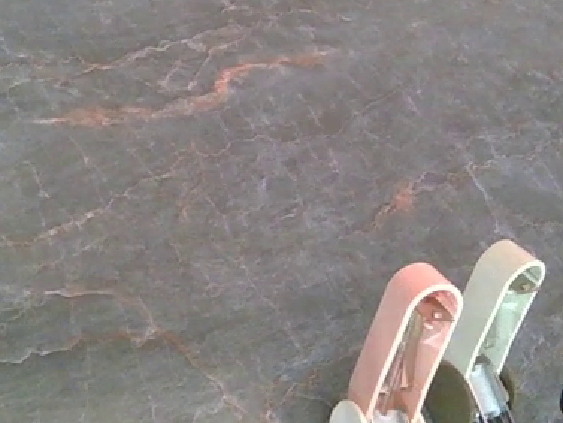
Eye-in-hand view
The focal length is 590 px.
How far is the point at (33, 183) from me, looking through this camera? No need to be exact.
9 inches
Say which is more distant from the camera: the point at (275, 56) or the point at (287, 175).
the point at (275, 56)
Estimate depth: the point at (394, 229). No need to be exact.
12 inches
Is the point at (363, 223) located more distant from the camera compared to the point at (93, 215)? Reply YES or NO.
YES
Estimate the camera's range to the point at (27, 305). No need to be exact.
8 inches
